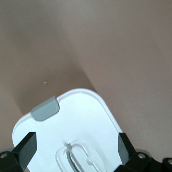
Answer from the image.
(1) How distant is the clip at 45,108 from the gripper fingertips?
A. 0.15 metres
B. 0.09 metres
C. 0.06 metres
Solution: A
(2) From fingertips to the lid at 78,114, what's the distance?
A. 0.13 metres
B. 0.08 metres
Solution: A
